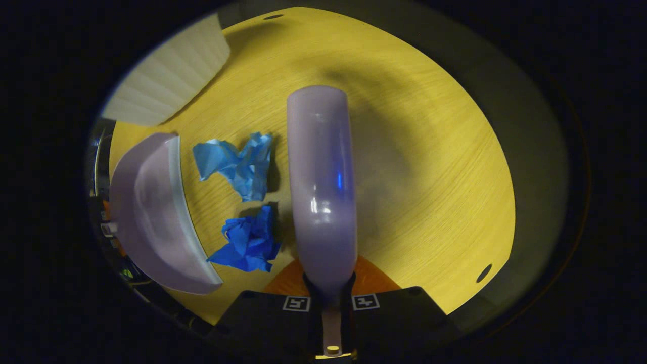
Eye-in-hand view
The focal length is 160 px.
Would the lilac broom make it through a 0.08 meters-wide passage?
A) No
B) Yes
B)
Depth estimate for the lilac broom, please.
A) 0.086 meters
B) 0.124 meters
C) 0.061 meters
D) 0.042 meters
A)
